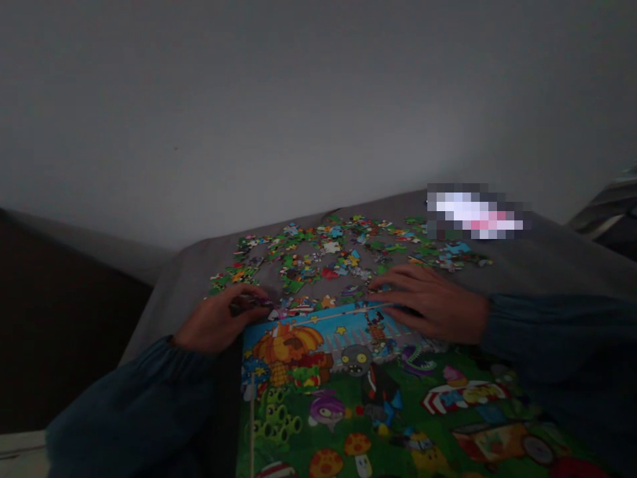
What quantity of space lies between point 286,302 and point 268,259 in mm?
116

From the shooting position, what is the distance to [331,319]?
287 millimetres

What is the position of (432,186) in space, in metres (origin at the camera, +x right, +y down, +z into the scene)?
(0.231, -0.143, 0.437)

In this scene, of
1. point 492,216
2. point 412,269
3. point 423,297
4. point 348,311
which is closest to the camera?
point 423,297

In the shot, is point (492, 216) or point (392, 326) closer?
point (392, 326)

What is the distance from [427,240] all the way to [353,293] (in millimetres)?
181

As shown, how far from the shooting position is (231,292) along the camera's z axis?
0.892 feet

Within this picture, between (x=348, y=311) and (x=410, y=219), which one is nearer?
(x=348, y=311)

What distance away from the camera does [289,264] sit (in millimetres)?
379

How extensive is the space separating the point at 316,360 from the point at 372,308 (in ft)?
0.35

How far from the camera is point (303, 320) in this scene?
0.29 m

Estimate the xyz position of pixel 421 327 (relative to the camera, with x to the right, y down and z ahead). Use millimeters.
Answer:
(112, 130, 234)

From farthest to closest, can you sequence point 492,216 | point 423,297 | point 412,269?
point 492,216, point 412,269, point 423,297

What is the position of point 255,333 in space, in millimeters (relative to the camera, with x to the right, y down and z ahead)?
(-85, 170, 285)

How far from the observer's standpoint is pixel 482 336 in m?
0.20

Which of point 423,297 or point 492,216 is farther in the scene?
point 492,216

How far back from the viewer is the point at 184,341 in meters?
0.22

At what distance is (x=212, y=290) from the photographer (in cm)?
36.6

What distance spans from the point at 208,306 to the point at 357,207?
0.38 metres

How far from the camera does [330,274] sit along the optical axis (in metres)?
0.35

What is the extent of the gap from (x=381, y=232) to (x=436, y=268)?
12.8cm

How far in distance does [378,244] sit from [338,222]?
0.11 m

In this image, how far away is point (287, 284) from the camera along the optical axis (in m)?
0.35
